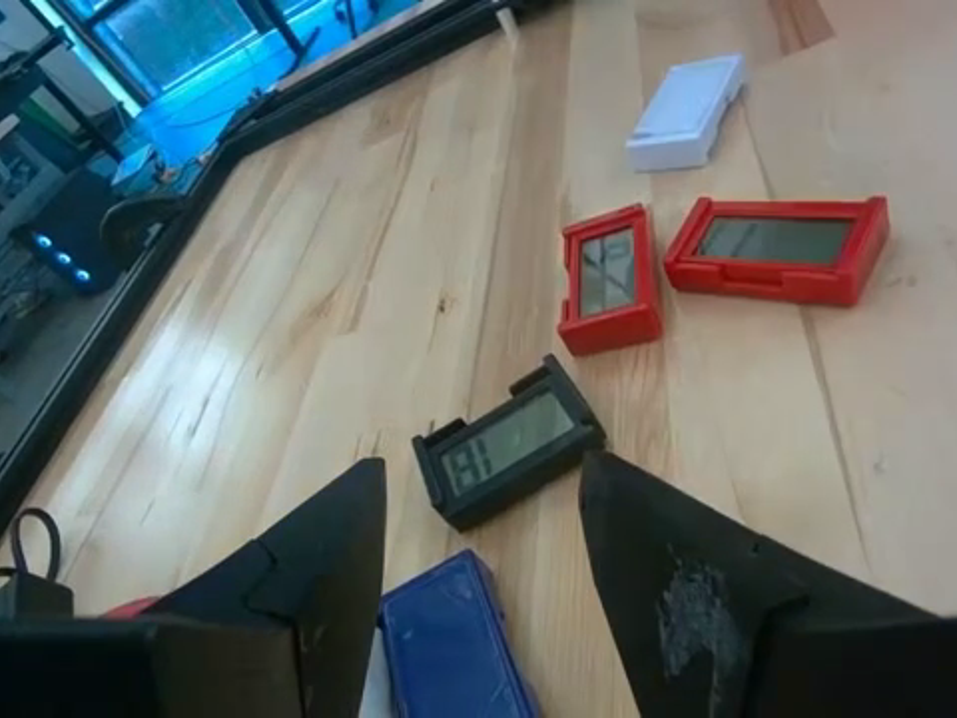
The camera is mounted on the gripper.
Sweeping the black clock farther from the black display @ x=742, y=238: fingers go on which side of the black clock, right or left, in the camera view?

right

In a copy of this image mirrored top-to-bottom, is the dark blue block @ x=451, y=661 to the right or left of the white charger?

left

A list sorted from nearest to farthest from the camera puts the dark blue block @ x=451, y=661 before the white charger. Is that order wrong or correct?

correct

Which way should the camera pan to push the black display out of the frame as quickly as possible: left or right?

left

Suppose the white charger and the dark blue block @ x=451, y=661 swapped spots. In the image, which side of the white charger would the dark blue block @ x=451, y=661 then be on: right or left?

right

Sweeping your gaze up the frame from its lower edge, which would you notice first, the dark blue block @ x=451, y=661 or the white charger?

the dark blue block

